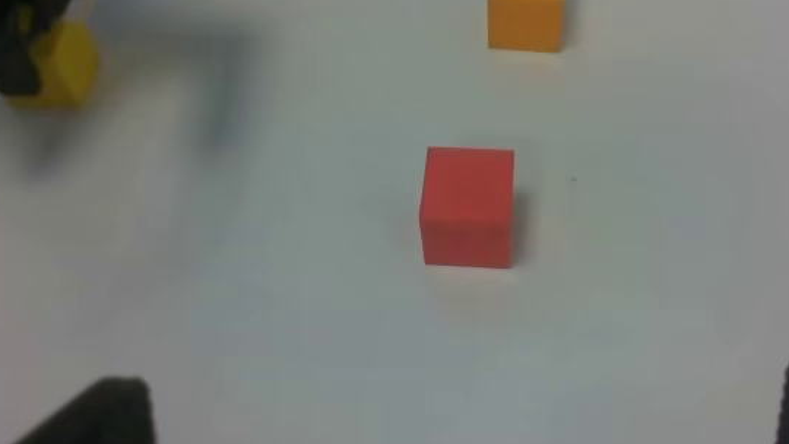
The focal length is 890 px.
If the gripper were lined up over the red cube seen at [465, 213] but meant to reach the yellow block seen at [66, 57], which way should it shift in the image, left or right?
left
Cutting the photo along a vertical line between the red cube seen at [465, 213] and the yellow block seen at [66, 57], which half, left or right, would the yellow block seen at [66, 57] end up in?
left
